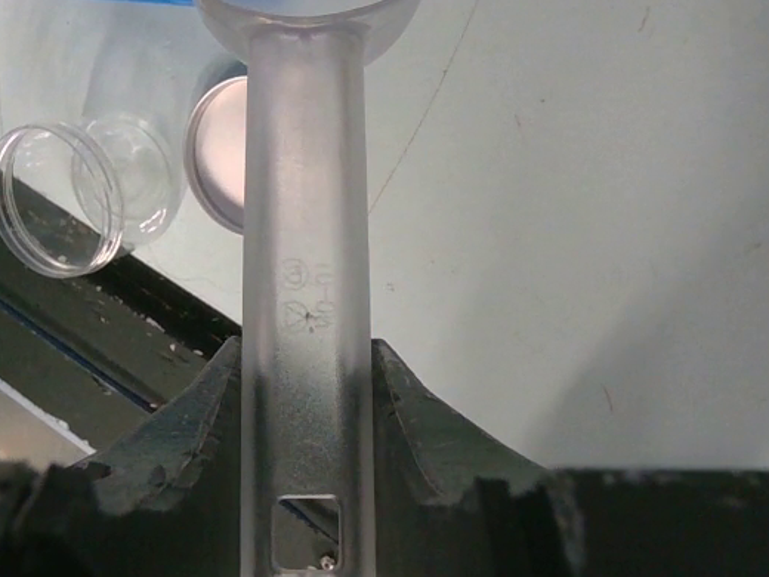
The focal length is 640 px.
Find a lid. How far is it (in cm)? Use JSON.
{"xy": [216, 125], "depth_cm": 34.8}
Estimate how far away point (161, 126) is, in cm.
36.4
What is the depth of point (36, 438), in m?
0.477
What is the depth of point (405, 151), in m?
0.315
